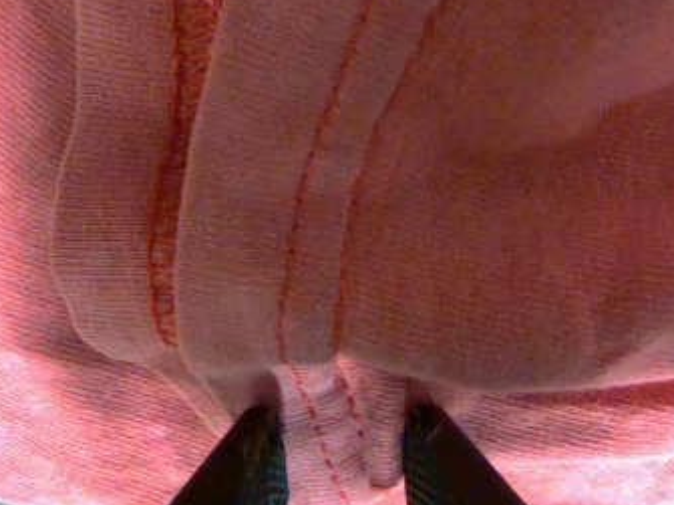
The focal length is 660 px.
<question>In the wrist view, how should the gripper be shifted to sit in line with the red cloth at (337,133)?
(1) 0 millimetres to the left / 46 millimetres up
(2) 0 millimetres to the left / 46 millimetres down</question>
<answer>(1)</answer>
